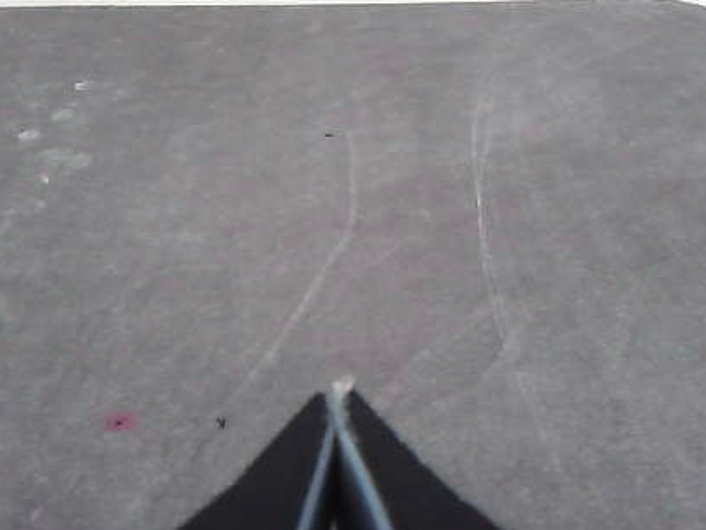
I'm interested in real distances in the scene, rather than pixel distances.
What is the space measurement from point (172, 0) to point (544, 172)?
408 millimetres

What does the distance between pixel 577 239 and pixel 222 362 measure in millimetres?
190

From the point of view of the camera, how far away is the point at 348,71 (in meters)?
0.577

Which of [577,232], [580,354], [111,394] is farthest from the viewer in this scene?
[577,232]

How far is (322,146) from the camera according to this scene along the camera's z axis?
1.548 feet

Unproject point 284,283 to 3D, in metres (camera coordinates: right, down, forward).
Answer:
(-0.031, 0.008, 0.355)

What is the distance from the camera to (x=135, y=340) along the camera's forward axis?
32.0 cm

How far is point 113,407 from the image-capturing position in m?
0.289

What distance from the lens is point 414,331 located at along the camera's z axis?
1.080ft

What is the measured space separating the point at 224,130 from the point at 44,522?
11.54 inches

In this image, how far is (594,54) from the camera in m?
0.617

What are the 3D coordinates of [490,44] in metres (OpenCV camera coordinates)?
(0.112, -0.180, 0.636)

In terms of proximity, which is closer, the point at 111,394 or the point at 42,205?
the point at 111,394

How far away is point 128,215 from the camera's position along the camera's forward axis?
1.317ft

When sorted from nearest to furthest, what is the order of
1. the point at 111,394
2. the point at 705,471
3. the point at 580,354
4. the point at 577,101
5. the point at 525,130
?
the point at 705,471
the point at 111,394
the point at 580,354
the point at 525,130
the point at 577,101

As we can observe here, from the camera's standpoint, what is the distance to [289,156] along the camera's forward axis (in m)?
0.460

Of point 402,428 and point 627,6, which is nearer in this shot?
point 402,428

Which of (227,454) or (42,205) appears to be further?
(42,205)

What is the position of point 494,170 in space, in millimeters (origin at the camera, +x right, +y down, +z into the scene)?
(81, -54, 451)

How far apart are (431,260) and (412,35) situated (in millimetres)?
335

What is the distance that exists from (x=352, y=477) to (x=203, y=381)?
0.675ft

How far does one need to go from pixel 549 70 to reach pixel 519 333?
0.321 metres

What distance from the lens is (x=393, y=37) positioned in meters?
0.645
